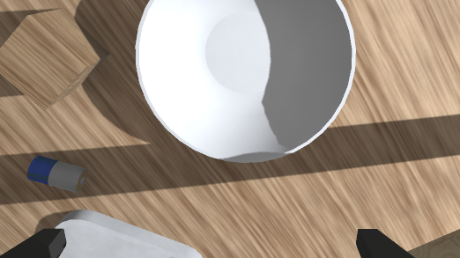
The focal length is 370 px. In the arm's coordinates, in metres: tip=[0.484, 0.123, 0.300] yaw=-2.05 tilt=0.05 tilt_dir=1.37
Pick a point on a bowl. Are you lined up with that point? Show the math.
Bowl: at (245, 54)
Spot straight below the gripper: (245, 48)
Gap right in the picture ≈ 0.000 m
Gap up in the picture ≈ -0.004 m
Picture right, in the arm's axes = (cos(yaw), sin(yaw)) = (cos(-2.05), sin(-2.05)) = (-0.461, -0.887)
Picture up, in the arm's axes = (-sin(yaw), cos(yaw)) = (0.887, -0.461)
Move = gap right × picture right + gap up × picture up = 0.000 × (-0.461, -0.887) + (-0.004) × (0.887, -0.461) = (-0.004, 0.002) m
Goal = tip + move = (0.484, 0.123) + (-0.004, 0.002) = (0.480, 0.125) m
Distance to move = √((-0.004)² + 0.002²) = 0.004 m
Lined up (within 0.02 m)? 0.004 < 0.02, so yes
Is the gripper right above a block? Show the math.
Block: at (48, 56)
Spot straight below the gripper: (245, 48)
Gap right in the picture ≈ -0.155 m
Gap up in the picture ≈ 0.001 m
Picture right, in the arm's axes = (cos(yaw), sin(yaw)) = (cos(-2.05), sin(-2.05)) = (-0.461, -0.887)
Picture up, in the arm's axes = (-sin(yaw), cos(yaw)) = (0.887, -0.461)
Move = gap right × picture right + gap up × picture up = -0.155 × (-0.461, -0.887) + 0.001 × (0.887, -0.461) = (0.072, 0.137) m
Goal = tip + move = (0.484, 0.123) + (0.072, 0.137) = (0.556, 0.260) m
Distance to move = √(0.072² + 0.137²) = 0.155 m
Lined up (within 0.02 m)? 0.155 ≥ 0.02, so no
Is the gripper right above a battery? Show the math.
Battery: at (56, 173)
Spot straight below the gripper: (245, 48)
Gap right in the picture ≈ -0.189 m
Gap up in the picture ≈ -0.126 m
Picture right, in the arm's axes = (cos(yaw), sin(yaw)) = (cos(-2.05), sin(-2.05)) = (-0.461, -0.887)
Picture up, in the arm's axes = (-sin(yaw), cos(yaw)) = (0.887, -0.461)
Move = gap right × picture right + gap up × picture up = -0.189 × (-0.461, -0.887) + (-0.126) × (0.887, -0.461) = (-0.025, 0.226) m
Goal = tip + move = (0.484, 0.123) + (-0.025, 0.226) = (0.459, 0.349) m
Distance to move = √((-0.025)² + 0.226²) = 0.227 m
Lined up (within 0.02 m)? 0.227 ≥ 0.02, so no
